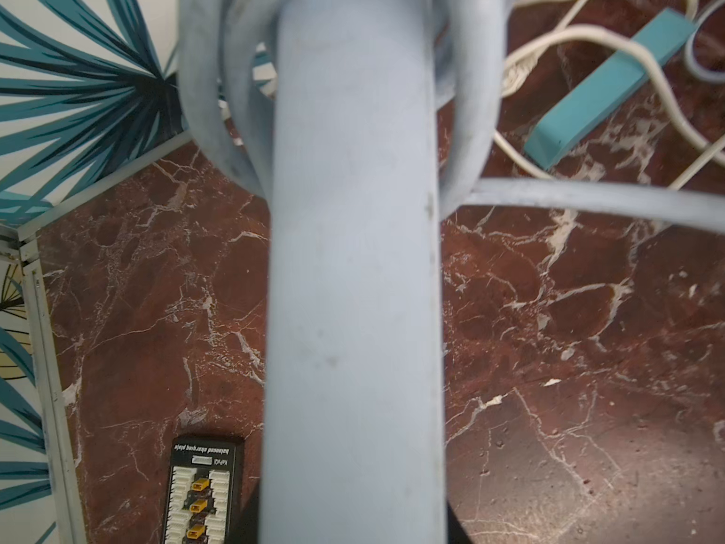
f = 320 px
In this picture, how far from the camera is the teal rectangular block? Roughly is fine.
about 0.28 m
